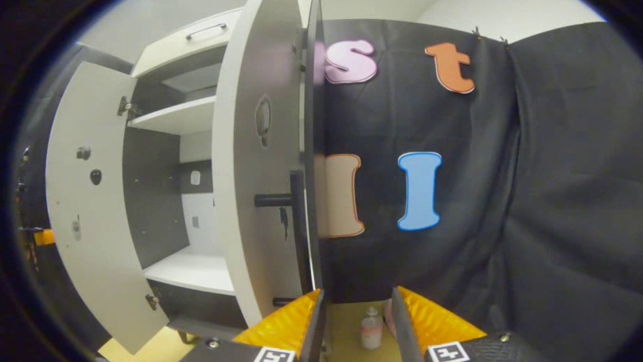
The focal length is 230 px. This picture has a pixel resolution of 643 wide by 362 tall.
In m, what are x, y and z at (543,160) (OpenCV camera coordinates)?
(0.798, -0.114, 0.513)

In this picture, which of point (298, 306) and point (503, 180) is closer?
point (298, 306)

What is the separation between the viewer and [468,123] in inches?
26.48

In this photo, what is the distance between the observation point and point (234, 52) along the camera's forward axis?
0.115m

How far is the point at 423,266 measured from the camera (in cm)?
77.5

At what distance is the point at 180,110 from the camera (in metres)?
0.412

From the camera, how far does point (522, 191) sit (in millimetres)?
610

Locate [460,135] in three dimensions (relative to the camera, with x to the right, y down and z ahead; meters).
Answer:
(0.493, -0.201, 0.683)

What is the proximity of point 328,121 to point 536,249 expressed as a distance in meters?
0.959

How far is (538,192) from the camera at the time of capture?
1.748 ft

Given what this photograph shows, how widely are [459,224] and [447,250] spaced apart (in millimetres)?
132

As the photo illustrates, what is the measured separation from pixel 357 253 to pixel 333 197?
261mm

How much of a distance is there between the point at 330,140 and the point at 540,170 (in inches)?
31.29

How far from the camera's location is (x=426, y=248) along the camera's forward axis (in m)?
0.763

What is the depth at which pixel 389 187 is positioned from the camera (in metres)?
0.734

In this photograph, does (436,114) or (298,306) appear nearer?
(298,306)

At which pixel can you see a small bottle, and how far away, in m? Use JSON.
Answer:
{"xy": [370, 330], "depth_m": 0.481}

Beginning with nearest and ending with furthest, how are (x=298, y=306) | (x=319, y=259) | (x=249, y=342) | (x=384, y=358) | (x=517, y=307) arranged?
(x=249, y=342)
(x=298, y=306)
(x=319, y=259)
(x=384, y=358)
(x=517, y=307)
